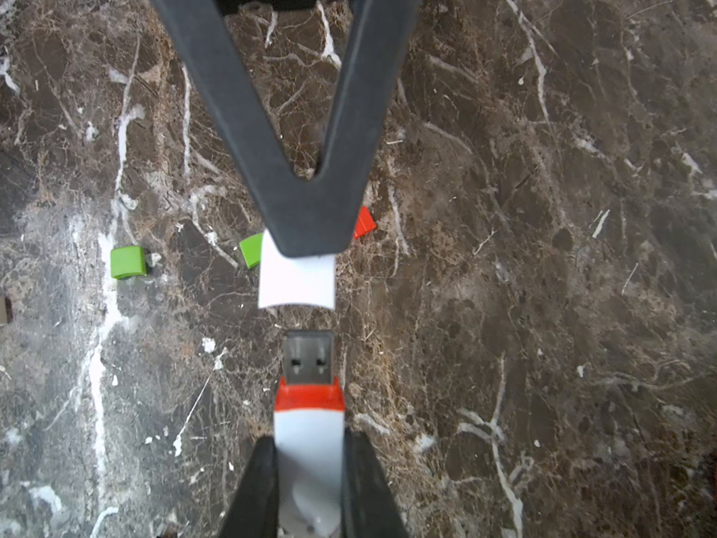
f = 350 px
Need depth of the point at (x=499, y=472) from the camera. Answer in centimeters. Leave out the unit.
24.7
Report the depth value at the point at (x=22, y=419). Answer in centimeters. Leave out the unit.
18.5
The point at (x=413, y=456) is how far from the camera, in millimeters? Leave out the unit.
236
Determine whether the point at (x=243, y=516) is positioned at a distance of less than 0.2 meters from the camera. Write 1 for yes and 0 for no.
1
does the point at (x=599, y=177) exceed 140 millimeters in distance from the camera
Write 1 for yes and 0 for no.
1
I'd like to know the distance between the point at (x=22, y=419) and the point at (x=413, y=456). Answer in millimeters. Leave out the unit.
235
